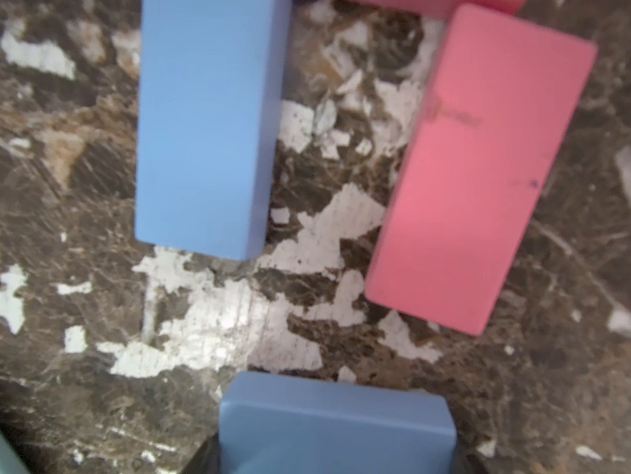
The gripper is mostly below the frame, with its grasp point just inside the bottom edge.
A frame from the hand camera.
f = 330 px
Identify whether the pink block at (512, 70) is left or right of the gripper in the image.

right

What's the camera depth reading for the pink block at (512, 70)? Give it in centimetres.

~6.7 centimeters

Specify the displacement of the fingertips to the light-blue block at (334, 447), resolved along the gripper's left-right, up-down and forward-back axes. Give it in centimetres.

right: 0.1 centimeters; up: 1.1 centimeters; back: 0.6 centimeters

